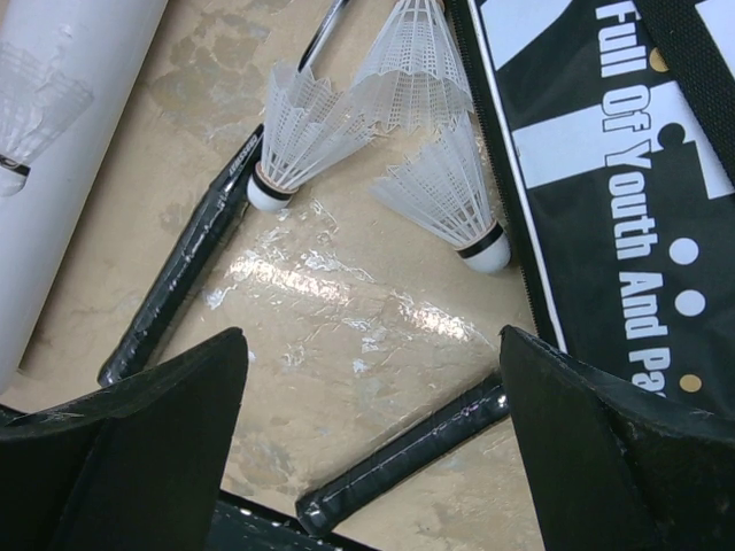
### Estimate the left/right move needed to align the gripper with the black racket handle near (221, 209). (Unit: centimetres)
9.1 left

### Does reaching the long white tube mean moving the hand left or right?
left

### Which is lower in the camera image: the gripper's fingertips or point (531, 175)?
the gripper's fingertips

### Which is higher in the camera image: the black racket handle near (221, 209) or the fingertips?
the black racket handle near (221, 209)

